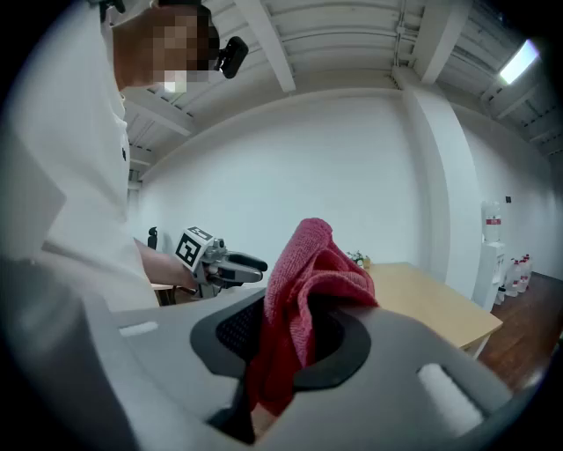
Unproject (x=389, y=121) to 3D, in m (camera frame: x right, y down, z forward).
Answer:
(1.093, -1.048, 0.949)

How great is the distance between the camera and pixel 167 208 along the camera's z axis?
79.12 inches

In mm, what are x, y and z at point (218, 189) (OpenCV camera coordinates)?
(-833, -434, 1587)

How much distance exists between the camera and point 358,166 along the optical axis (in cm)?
108.9

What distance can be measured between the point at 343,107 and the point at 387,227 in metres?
1.325

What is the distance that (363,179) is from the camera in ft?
3.547

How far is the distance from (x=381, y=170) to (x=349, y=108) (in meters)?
0.759

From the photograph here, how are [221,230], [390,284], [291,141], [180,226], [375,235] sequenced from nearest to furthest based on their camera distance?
[390,284]
[375,235]
[291,141]
[221,230]
[180,226]

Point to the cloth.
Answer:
(308,277)

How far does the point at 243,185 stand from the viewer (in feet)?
4.817

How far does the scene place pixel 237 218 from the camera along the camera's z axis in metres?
1.498

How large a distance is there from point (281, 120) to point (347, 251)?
61.91 inches

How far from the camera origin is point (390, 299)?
500 mm

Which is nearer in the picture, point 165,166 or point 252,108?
point 252,108

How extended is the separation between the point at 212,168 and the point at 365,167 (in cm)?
183.4

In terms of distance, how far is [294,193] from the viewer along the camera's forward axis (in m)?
1.288

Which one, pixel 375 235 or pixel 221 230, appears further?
pixel 221 230

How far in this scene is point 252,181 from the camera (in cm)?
143.0
